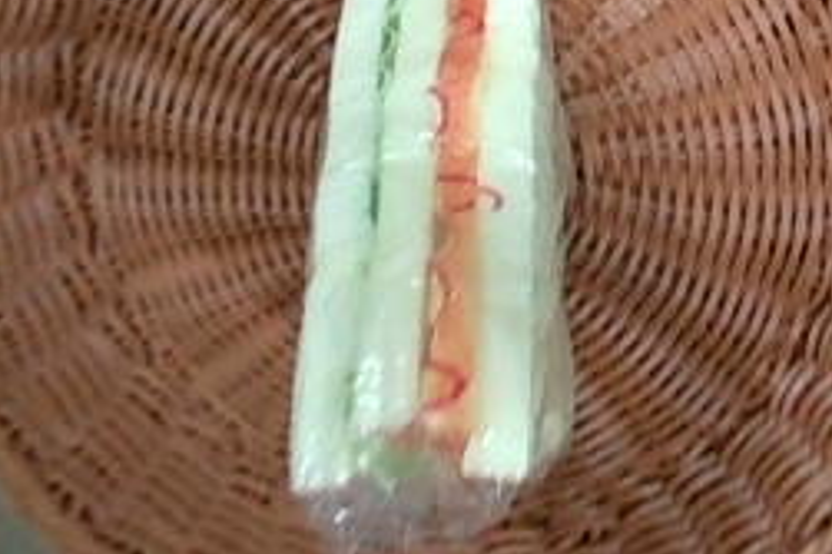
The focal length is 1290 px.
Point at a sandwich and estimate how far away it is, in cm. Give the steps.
Location: (432, 233)
Edges: (313, 225), (561, 225)
Span in pixels = 561 - 313 = 248 px
Actual span ≈ 5.4 cm
Distance from the camera = focal length · actual span / span in pixels = 1290 · 5.4 / 248 = 28.1 cm
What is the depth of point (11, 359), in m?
0.354
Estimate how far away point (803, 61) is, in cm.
34.5
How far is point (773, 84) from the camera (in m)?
0.345
